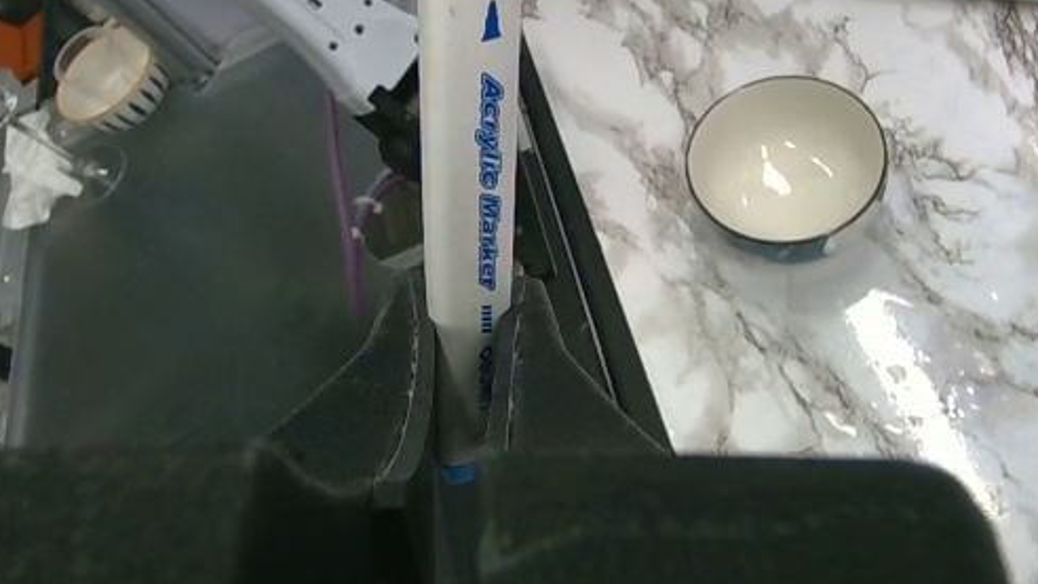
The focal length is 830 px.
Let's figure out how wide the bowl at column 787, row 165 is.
0.111 meters
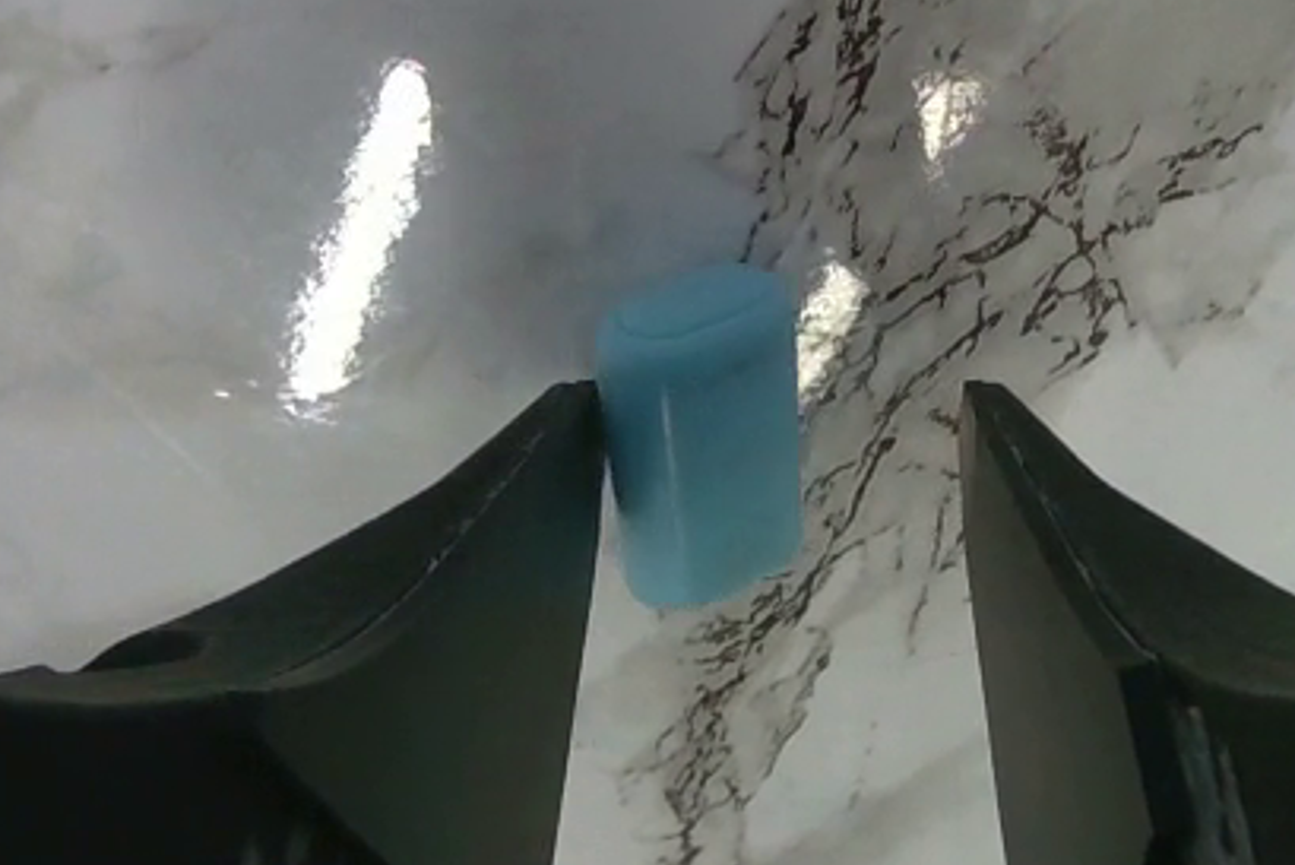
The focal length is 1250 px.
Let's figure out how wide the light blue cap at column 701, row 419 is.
0.022 meters
